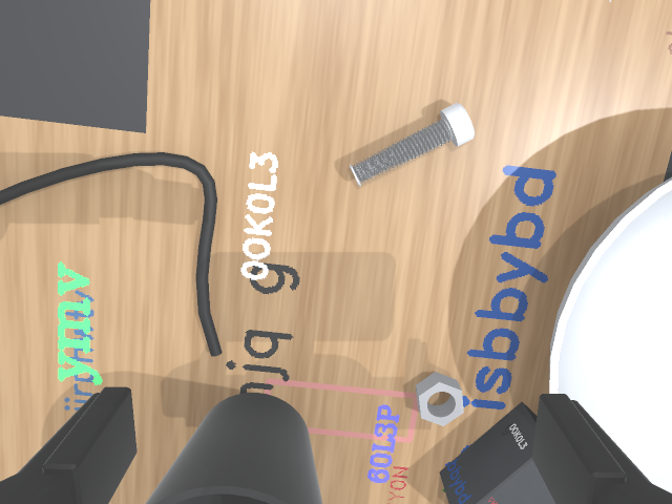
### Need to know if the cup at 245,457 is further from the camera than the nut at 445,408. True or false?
false

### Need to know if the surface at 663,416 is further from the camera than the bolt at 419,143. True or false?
true

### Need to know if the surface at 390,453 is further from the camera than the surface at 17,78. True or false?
true

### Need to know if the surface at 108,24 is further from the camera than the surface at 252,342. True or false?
false

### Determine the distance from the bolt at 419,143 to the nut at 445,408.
Best guess: 4.8 inches.

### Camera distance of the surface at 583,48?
The surface at 583,48 sits about 8.9 inches away.

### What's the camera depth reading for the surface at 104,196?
About 9.4 inches from the camera.

